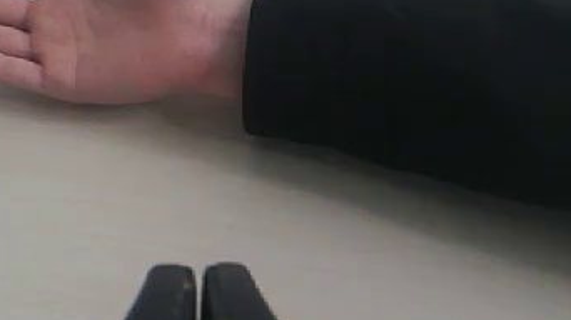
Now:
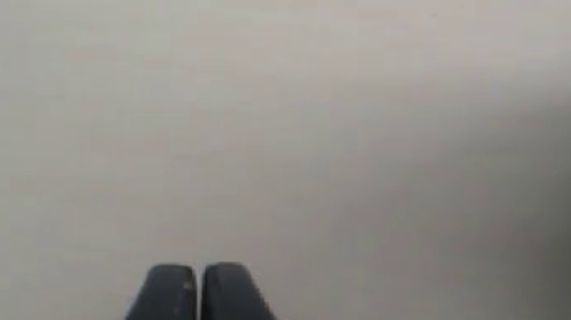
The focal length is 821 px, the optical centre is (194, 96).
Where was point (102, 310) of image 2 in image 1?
[99, 297]
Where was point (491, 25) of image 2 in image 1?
hidden
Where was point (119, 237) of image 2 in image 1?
[115, 224]
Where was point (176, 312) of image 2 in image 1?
on the gripper
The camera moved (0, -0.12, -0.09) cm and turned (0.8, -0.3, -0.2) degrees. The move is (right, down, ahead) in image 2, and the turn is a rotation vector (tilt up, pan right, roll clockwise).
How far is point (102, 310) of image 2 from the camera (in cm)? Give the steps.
Match in image 1: (99, 297)
Lens distortion: small
Corrected for the turn = (99, 297) rotated by (-0.8, 0.3, 0.2) degrees = (102, 309)
Disparity in y = 309 - 310 = -1 px, too small to triangulate
Depth ≈ 37.2 cm
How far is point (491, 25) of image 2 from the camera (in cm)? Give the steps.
Match in image 1: hidden, so can't triangulate
Depth ≈ 54.8 cm
